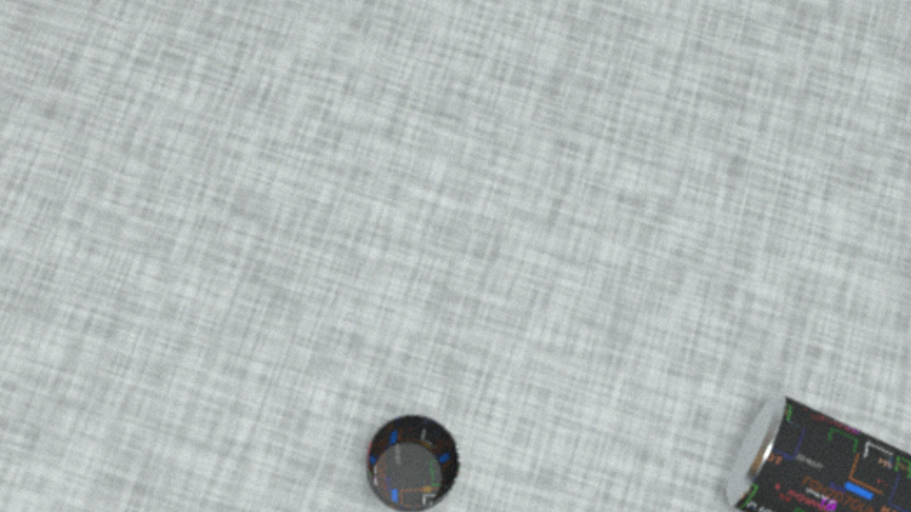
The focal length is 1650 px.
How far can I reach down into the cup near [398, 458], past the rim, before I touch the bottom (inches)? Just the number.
1.8

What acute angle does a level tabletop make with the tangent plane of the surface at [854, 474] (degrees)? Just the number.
0

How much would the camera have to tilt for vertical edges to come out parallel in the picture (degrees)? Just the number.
70

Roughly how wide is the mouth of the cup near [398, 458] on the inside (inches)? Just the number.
2.1

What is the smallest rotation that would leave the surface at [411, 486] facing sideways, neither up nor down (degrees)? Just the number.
90

